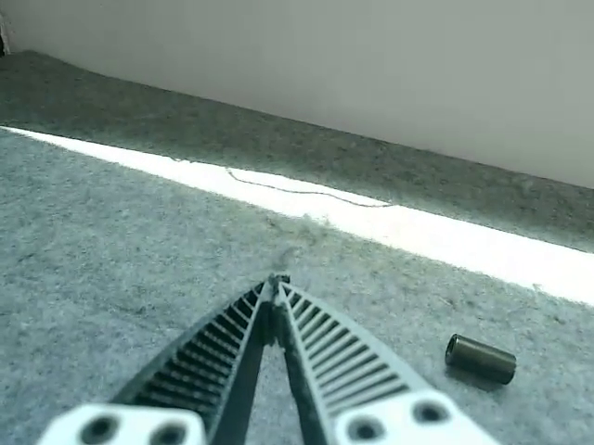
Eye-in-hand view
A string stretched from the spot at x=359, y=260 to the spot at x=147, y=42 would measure 14.1 inches.
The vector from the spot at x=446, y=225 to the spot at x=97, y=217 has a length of 10.9 inches.
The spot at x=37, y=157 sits 14.1 inches from the camera.
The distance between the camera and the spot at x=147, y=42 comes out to 18.7 inches.
